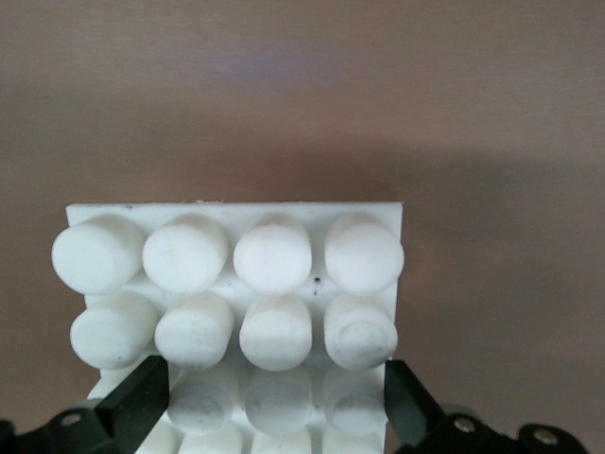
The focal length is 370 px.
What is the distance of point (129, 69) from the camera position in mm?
132

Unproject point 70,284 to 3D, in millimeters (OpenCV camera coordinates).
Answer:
(-84, 20, 129)

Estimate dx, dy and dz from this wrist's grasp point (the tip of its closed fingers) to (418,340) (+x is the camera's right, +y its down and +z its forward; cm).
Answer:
(6.3, -0.9, 0.3)

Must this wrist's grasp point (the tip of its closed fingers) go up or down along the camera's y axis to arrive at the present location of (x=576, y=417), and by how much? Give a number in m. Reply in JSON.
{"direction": "down", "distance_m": 0.030}

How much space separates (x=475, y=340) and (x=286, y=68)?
0.458 feet

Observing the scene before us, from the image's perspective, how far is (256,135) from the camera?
13.9 cm

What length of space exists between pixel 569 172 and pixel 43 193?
0.21 meters

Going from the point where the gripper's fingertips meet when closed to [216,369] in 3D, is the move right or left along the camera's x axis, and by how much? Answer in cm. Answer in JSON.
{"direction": "left", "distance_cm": 2.6}

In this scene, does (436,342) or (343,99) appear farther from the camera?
(436,342)

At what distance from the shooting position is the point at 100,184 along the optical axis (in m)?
0.15

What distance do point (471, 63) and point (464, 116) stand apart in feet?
0.06

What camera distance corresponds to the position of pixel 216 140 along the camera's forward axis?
0.14 meters

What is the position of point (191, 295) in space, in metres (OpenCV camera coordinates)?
(-0.044, 0.026, 0.142)

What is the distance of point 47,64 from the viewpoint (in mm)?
132

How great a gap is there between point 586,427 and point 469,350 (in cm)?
7.3

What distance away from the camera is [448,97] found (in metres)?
0.13

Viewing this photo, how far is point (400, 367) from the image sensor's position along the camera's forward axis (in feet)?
0.44

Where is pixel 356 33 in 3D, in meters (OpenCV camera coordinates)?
(0.018, -0.068, 0.127)

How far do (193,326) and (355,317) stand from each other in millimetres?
60

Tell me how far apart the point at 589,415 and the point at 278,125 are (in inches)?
7.71

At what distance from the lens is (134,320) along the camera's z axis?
0.14 meters

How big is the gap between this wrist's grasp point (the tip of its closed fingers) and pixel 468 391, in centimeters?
9.0

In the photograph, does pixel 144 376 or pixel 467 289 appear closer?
pixel 144 376

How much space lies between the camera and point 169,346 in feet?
0.45
